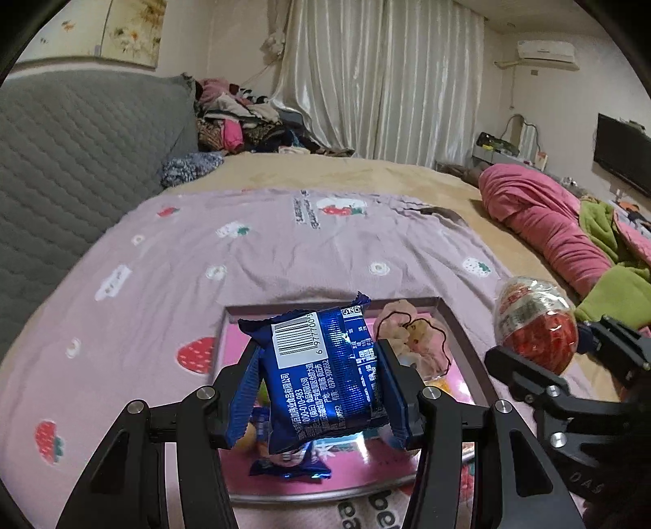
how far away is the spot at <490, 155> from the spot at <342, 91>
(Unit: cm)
173.8 cm
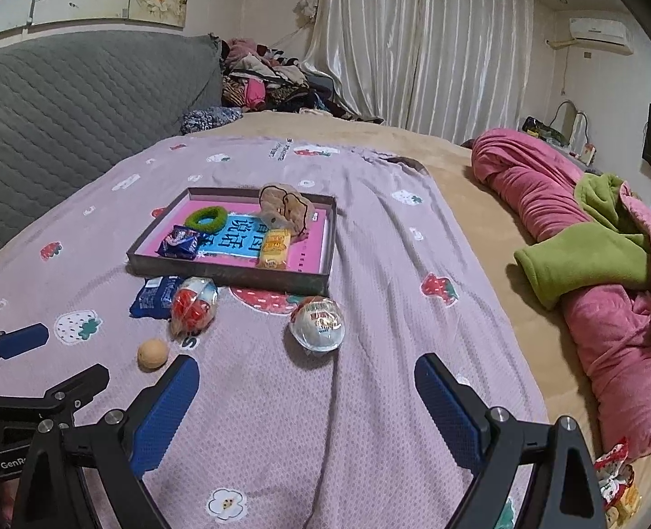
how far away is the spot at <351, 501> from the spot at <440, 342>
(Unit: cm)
20.3 cm
